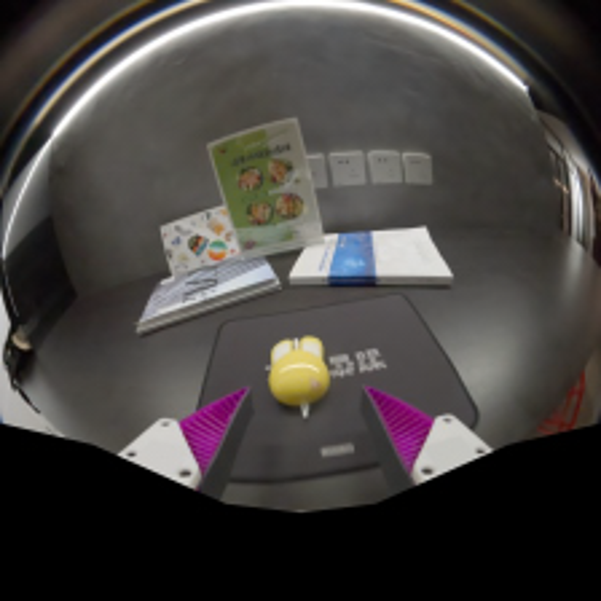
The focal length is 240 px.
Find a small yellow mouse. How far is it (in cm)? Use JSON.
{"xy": [299, 376], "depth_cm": 21.0}
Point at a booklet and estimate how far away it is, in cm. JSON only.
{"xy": [264, 175], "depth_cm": 47.3}
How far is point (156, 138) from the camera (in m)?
0.447
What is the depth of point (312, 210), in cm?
51.9
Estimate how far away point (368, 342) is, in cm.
28.7
